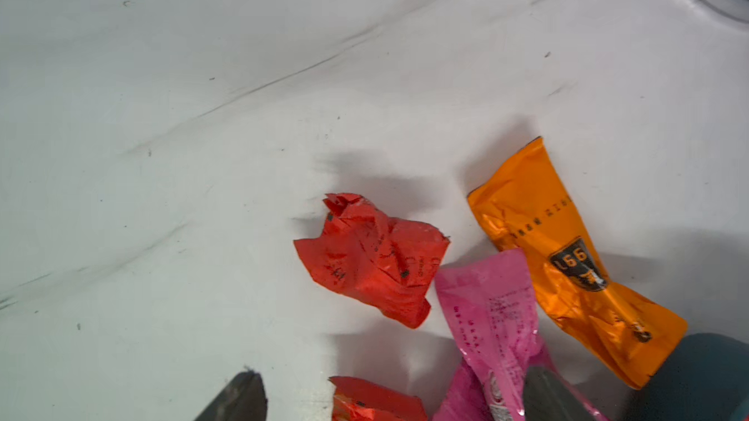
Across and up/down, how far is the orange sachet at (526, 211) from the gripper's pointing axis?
Right by 8.2 cm, down by 2.2 cm.

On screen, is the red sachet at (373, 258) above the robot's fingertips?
Yes.

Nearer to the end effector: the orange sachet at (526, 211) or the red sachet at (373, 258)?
The red sachet.

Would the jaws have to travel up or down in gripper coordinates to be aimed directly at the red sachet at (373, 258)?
Down.

